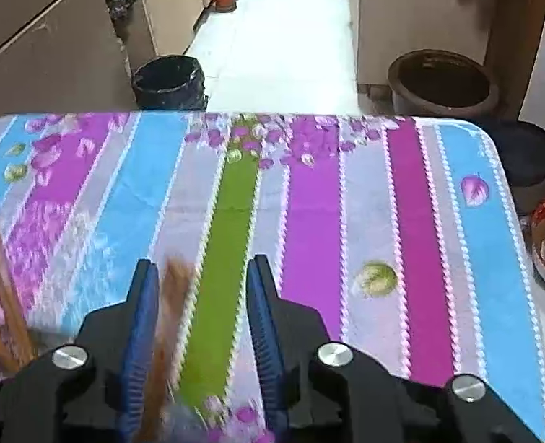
the point at x=374, y=37 distance from lens = 1515 mm
depth to the point at x=120, y=286 = 432 mm
distance from camera to the point at x=45, y=373 = 70 mm
range the point at x=374, y=37 to the point at x=500, y=205 = 1239 mm
